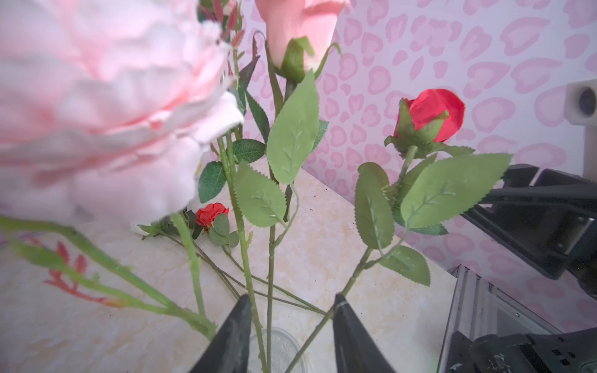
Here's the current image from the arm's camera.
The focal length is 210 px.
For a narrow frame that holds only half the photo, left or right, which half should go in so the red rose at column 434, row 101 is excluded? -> left
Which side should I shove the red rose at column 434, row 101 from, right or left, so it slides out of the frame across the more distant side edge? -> right
